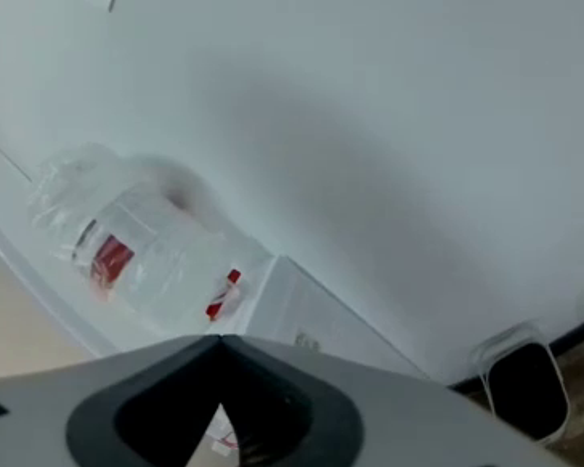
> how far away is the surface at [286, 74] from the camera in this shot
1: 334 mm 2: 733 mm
1
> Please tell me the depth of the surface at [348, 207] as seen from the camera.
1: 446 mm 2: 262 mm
1
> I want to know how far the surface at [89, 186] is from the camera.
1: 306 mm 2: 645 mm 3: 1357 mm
1
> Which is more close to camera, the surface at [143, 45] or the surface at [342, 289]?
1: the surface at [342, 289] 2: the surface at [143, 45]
2
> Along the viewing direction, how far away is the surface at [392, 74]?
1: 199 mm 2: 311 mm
2
